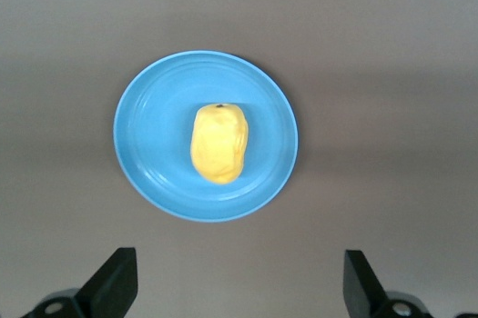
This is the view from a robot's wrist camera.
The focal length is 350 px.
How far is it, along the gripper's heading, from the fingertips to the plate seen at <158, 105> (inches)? 9.2
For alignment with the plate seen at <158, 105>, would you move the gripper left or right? left
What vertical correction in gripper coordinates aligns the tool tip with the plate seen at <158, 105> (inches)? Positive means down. -2.3
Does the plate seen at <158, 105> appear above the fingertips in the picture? yes
